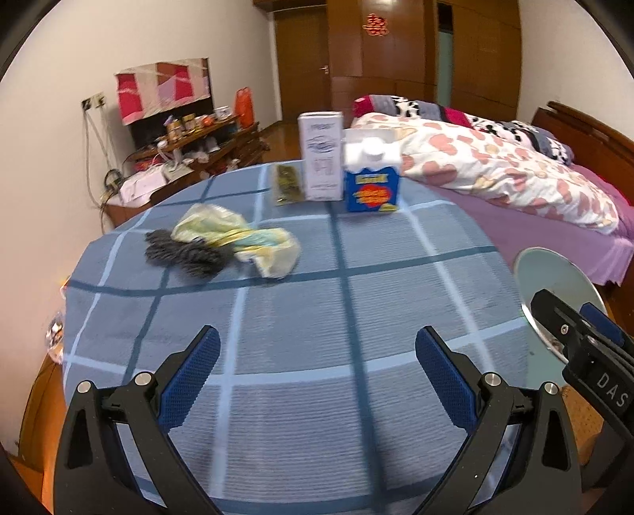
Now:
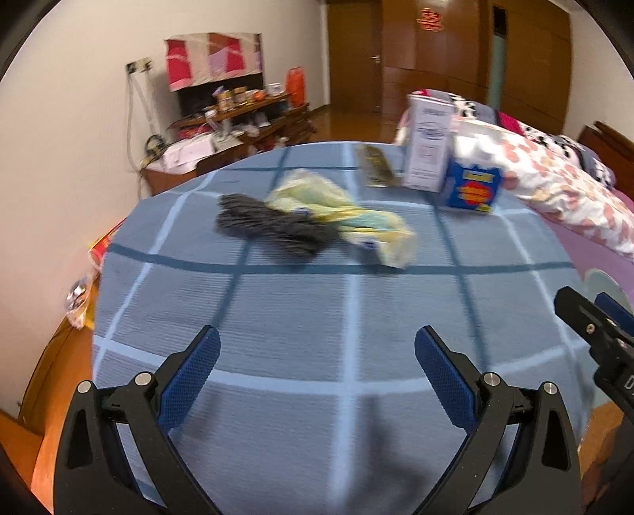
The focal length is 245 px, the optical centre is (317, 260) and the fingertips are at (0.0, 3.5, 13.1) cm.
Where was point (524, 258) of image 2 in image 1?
[426, 251]
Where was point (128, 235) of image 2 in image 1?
[83, 272]
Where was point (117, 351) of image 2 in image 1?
[79, 363]
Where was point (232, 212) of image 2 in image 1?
[154, 246]
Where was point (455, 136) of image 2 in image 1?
[344, 145]
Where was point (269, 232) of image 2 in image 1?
[178, 259]
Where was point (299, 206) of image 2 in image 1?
[196, 235]
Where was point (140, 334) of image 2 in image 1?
[94, 349]
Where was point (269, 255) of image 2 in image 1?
[181, 278]
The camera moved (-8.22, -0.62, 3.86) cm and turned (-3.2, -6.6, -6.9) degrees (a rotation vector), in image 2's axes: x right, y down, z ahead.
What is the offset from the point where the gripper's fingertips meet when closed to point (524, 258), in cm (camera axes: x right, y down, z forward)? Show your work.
In image 1: (426, 251)
Lens distortion: too large to triangulate
Depth by eye ≈ 20.5 cm
Right of the camera ≈ 23.6 cm
Down from the camera ≈ -0.2 cm
Offset = (right, down, depth) − fingertips = (23.6, -0.2, 20.5) − (0.0, 3.5, 13.1) = (23.6, -3.7, 7.4) cm
Between the fingers? no
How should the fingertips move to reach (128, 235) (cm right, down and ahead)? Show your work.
In image 1: (83, 272)
Lens distortion: too large to triangulate
Depth by eye ≈ 21.8 cm
Right of the camera ≈ -21.6 cm
Down from the camera ≈ -2.8 cm
Offset = (right, down, depth) − fingertips = (-21.6, -2.8, 21.8) − (0.0, 3.5, 13.1) = (-21.6, -6.3, 8.7) cm
Between the fingers? no
